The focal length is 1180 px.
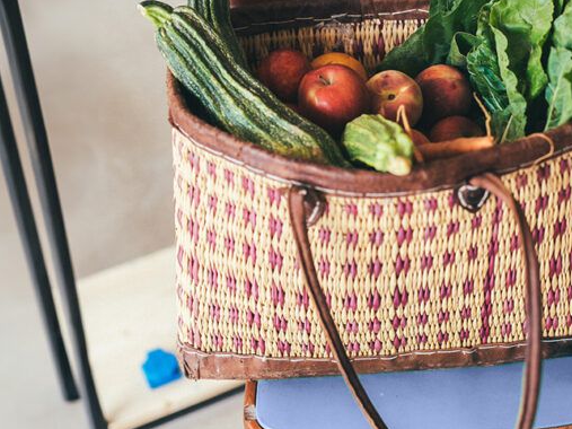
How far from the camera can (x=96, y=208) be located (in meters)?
2.36

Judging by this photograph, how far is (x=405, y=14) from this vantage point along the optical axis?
1339 millimetres

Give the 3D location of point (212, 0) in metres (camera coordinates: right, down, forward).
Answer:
(-0.08, -0.22, 1.24)

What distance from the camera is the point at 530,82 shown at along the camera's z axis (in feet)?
3.86

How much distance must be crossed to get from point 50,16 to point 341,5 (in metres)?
1.69

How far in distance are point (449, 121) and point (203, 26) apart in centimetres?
27

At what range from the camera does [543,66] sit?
3.86 ft

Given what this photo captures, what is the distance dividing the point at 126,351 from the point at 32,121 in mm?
593

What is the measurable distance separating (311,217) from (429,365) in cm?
24

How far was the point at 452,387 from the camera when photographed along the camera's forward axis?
1.25 metres

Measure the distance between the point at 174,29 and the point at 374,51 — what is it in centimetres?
28

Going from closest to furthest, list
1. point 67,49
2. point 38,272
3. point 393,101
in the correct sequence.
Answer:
point 393,101, point 38,272, point 67,49

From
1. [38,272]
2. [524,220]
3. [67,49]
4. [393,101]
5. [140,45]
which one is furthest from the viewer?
[67,49]

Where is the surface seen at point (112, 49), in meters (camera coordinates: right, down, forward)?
(-0.35, -0.33, 2.39)

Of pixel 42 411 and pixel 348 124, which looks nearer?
pixel 348 124

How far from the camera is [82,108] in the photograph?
2.60m

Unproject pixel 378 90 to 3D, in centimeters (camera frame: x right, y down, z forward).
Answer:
(10, -13, 124)

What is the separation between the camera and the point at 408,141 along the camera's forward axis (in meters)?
1.06

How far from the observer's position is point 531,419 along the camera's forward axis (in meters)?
1.01

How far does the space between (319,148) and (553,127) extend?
23cm

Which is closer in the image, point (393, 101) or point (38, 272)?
point (393, 101)

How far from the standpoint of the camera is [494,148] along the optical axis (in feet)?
3.44

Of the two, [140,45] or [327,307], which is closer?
[327,307]
